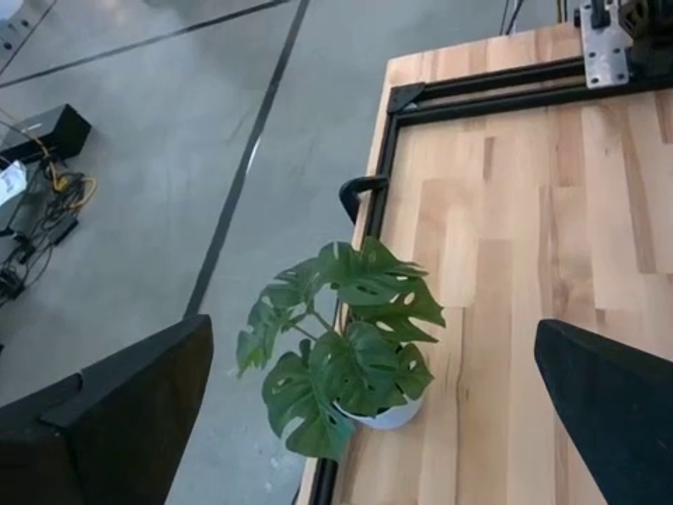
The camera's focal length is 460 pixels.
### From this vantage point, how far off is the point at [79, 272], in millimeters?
2351 mm

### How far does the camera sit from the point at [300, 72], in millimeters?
2479 mm

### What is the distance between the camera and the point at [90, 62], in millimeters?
3685 mm

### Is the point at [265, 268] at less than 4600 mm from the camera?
Yes

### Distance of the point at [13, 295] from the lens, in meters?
2.47 m

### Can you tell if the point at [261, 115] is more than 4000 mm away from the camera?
No

